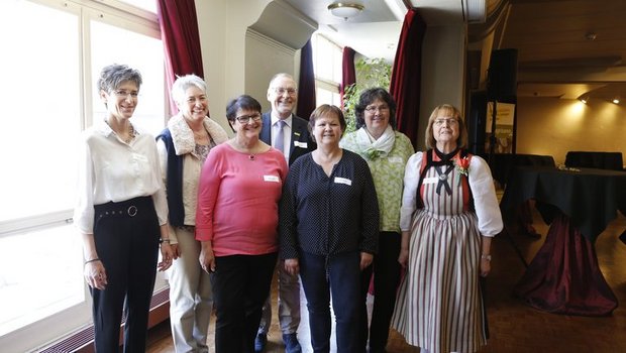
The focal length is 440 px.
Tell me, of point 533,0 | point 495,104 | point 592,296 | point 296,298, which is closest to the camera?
point 296,298

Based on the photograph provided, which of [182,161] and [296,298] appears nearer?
[182,161]

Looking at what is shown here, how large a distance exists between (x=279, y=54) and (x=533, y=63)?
24.7 ft

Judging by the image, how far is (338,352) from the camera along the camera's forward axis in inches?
81.4

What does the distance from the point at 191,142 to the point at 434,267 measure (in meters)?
1.33

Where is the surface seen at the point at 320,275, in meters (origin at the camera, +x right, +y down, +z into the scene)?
(0.04, 0.46, 2.02)

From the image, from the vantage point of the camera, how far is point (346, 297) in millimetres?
1998

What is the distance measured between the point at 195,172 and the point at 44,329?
1097mm

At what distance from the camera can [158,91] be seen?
293 cm

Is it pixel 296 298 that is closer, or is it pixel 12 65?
pixel 12 65

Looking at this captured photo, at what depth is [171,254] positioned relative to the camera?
2018 mm

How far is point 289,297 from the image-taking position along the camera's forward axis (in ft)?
8.30

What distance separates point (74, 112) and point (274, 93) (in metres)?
1.07

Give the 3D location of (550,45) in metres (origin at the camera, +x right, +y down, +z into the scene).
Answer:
(4.27, -2.35, 7.81)

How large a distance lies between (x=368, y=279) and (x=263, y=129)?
1.02 meters

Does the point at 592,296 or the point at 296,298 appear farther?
the point at 592,296

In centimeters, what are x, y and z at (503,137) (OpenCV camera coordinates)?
(220, -45, 504)

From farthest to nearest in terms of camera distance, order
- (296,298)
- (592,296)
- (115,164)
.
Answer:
(592,296) → (296,298) → (115,164)

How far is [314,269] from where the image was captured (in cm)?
202

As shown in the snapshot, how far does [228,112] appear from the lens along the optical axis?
81.9 inches

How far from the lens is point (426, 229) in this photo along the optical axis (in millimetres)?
2150

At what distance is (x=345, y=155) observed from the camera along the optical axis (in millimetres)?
2053

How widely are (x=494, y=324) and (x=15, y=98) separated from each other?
323 cm
